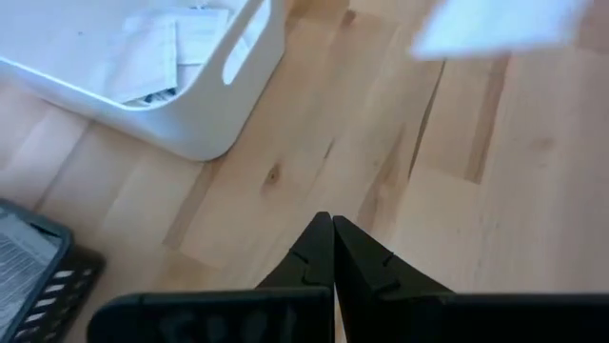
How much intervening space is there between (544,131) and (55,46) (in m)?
0.37

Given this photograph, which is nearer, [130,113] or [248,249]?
[130,113]

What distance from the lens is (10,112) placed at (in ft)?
0.75

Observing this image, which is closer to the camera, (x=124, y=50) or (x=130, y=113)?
(x=130, y=113)

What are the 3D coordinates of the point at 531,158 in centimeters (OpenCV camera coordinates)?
(14.9, -1.0, 20.2)

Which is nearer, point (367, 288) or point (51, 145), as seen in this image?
point (367, 288)

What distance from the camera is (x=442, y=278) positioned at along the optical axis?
179 mm

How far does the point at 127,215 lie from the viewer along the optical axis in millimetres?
199

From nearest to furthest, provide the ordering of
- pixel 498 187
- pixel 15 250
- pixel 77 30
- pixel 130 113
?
pixel 130 113 → pixel 15 250 → pixel 498 187 → pixel 77 30

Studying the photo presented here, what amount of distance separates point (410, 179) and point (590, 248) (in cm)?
11.1

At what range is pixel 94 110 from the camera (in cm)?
17.5

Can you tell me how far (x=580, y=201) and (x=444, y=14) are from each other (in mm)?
167

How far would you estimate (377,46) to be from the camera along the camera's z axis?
238mm

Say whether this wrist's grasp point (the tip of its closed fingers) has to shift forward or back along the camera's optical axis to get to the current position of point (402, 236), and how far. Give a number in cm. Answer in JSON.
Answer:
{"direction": "forward", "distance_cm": 7.9}

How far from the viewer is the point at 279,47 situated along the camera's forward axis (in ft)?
0.72

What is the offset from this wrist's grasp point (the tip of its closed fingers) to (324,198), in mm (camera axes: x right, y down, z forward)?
(1, -3, 89)

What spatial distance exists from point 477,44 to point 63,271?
0.993 feet

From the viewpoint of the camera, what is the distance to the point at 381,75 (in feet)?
0.75

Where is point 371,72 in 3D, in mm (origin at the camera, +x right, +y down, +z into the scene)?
(48, -76, 229)

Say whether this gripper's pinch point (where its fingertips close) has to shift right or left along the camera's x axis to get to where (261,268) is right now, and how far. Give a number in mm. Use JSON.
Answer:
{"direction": "left", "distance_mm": 38}

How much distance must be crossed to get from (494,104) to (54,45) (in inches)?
13.30

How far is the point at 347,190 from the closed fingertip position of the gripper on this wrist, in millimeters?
92

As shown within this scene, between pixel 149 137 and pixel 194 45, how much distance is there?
0.291 ft

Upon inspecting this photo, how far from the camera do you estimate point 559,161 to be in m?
0.20

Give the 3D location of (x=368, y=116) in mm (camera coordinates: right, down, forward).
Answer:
(43, -41, 217)

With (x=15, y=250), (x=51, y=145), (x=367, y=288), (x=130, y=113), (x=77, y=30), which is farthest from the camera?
(x=77, y=30)

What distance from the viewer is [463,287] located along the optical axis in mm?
177
